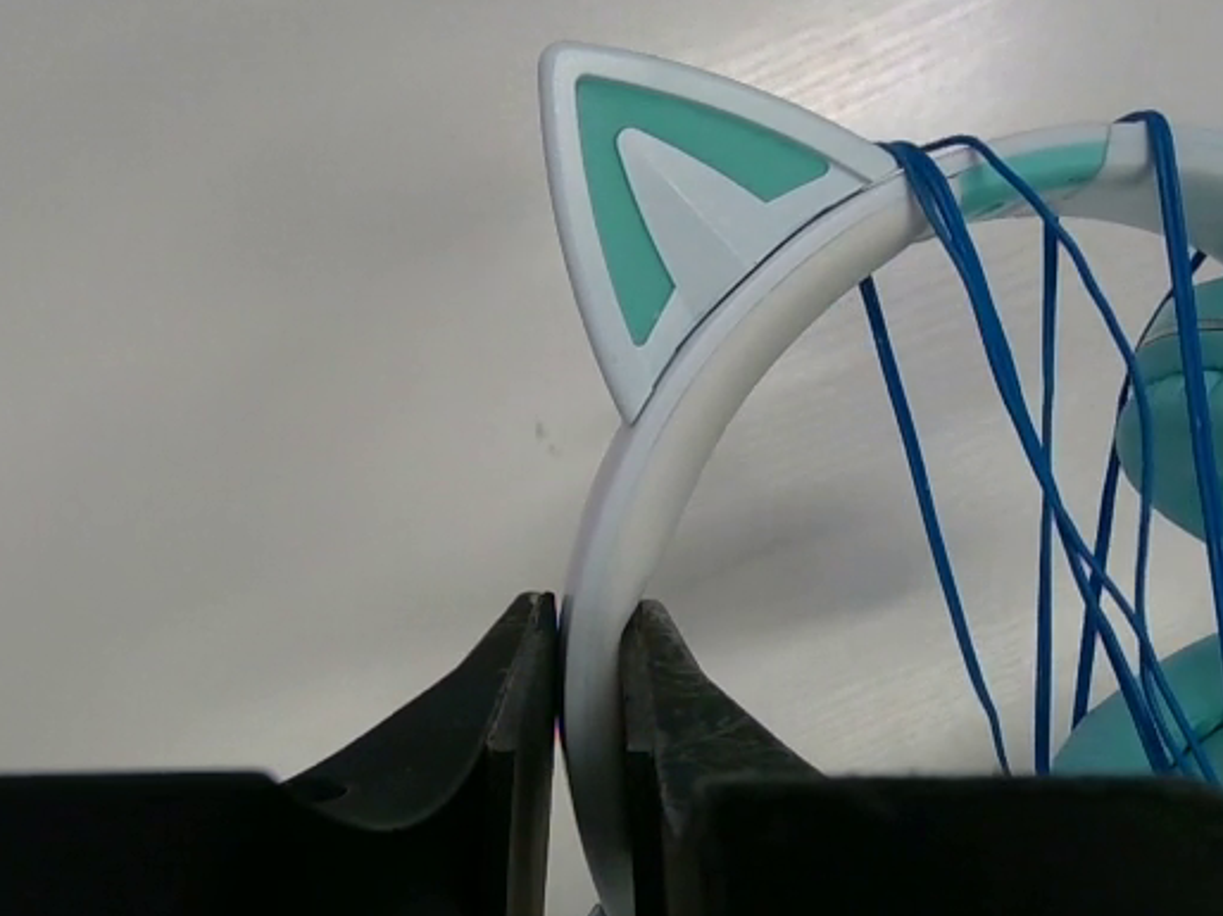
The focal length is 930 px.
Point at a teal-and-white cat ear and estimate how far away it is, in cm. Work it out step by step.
Pixel: (681, 172)
Edge pixels: (543, 65), (745, 274)
Apparent size = √((745 − 543)² + (274 − 65)²) = 291 px
Real size ≈ 3.8 cm
Depth = focal length × real size ÷ apparent size = 930 × 3.8 ÷ 291 = 12.1 cm
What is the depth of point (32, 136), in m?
0.32
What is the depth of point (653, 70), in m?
0.12
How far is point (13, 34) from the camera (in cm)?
31.5
